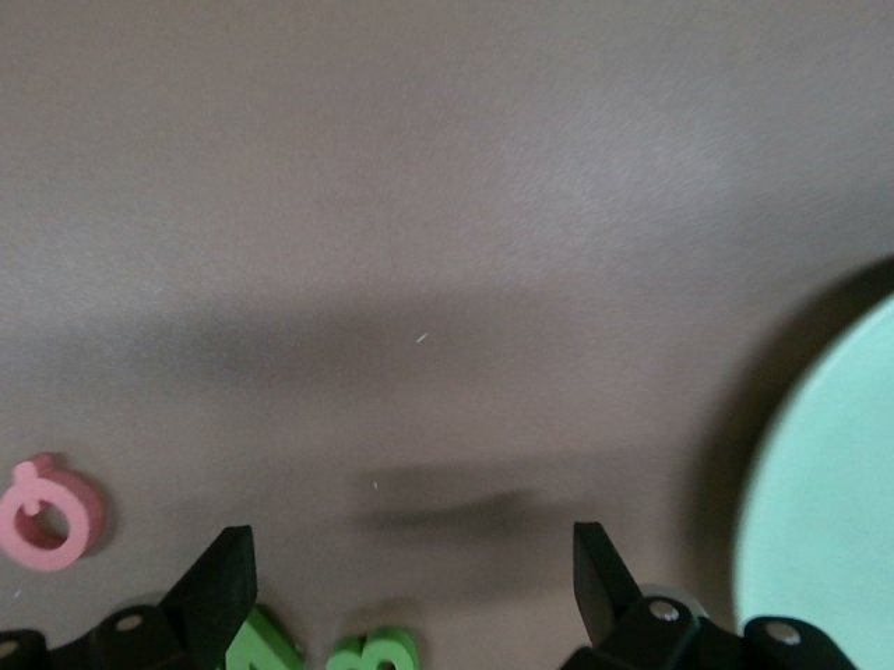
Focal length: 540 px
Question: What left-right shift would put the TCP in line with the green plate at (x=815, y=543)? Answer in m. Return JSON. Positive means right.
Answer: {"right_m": 0.131}

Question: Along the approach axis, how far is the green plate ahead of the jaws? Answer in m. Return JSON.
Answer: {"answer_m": 0.010}

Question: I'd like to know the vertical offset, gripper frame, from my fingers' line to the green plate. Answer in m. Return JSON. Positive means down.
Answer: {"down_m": 0.010}

